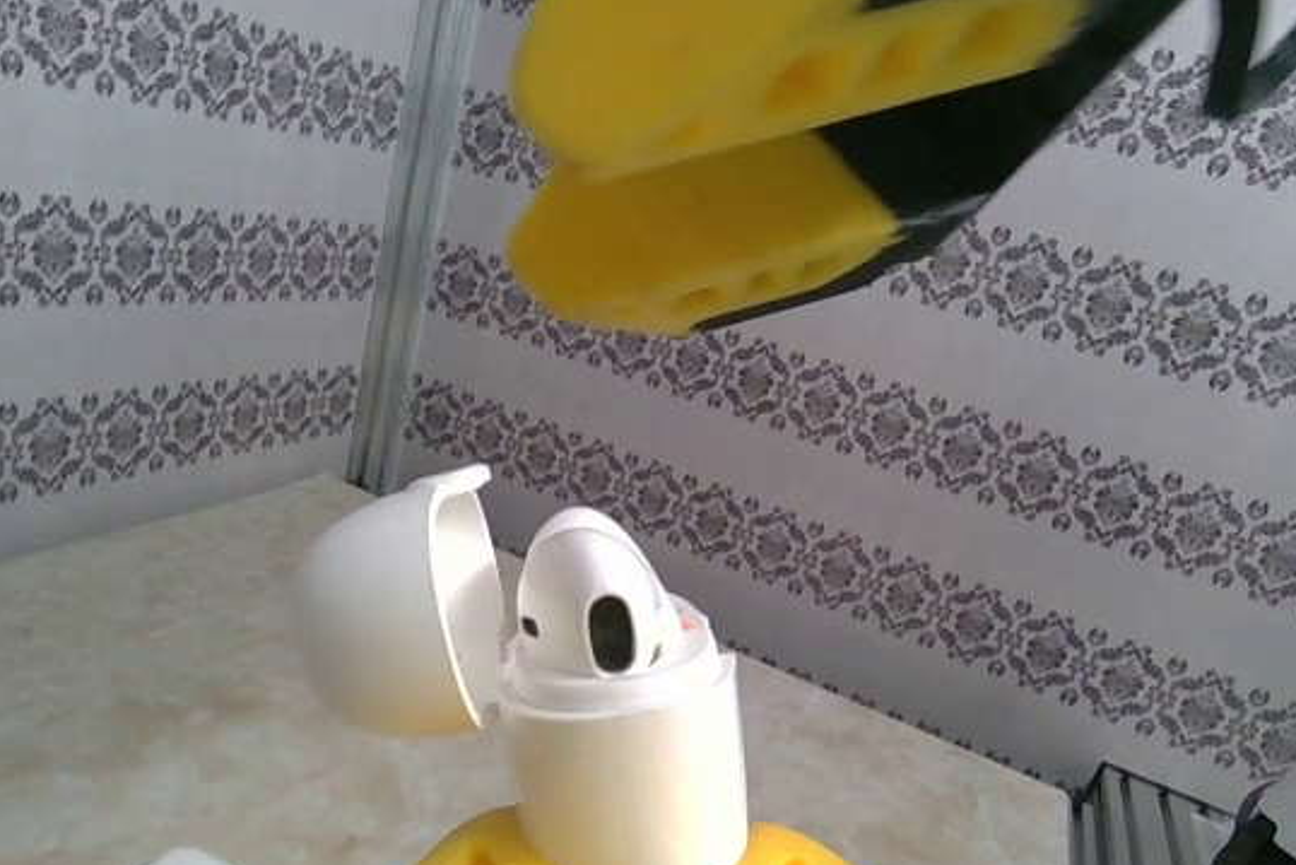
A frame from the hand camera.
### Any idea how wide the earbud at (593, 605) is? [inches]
0.5

